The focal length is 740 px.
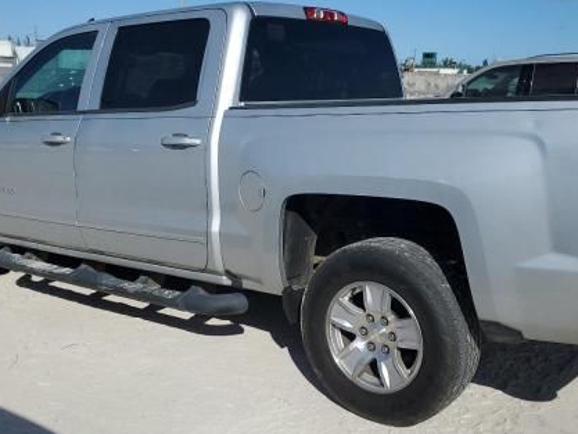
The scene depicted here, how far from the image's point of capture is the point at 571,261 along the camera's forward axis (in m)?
2.86

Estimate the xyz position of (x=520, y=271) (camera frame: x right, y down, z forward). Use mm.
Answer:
(945, 221, 2975)

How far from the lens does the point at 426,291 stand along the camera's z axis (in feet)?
10.7

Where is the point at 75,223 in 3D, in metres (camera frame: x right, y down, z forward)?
(-1.37, 0.04, 4.78)

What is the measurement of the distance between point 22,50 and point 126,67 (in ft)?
217

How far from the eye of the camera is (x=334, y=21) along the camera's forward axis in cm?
480

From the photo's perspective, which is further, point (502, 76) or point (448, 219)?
point (502, 76)

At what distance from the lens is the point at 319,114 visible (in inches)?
141

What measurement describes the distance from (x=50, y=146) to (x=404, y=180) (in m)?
2.60

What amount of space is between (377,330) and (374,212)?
62 centimetres

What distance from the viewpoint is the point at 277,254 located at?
149 inches

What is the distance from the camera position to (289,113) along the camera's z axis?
145 inches

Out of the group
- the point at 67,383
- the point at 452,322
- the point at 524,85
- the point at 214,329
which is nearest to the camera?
the point at 452,322

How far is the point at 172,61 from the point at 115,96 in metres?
0.49

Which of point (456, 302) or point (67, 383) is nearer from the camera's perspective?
point (456, 302)

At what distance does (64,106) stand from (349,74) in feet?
6.35

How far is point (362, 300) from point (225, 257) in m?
0.85

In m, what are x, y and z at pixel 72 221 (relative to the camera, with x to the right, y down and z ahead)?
(-1.39, 0.03, 4.79)

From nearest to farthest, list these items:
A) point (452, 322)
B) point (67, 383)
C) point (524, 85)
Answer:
point (452, 322)
point (67, 383)
point (524, 85)

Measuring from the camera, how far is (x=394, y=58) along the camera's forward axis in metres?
5.28

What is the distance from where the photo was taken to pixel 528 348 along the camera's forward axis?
4450 millimetres

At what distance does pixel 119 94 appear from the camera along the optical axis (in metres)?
4.62

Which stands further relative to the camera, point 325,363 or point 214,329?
point 214,329
